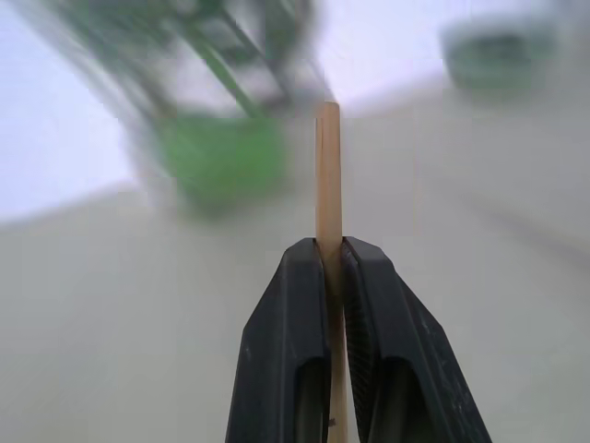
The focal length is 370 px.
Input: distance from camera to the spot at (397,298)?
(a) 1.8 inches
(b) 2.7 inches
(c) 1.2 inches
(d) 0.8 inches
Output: b
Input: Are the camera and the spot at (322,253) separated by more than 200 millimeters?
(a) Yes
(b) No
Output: b
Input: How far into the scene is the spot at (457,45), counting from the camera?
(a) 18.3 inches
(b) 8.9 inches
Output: a
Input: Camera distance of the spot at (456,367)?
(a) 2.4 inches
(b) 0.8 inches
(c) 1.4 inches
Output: a
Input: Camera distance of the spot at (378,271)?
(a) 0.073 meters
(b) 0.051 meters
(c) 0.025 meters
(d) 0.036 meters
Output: a
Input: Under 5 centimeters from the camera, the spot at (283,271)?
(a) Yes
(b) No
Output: b
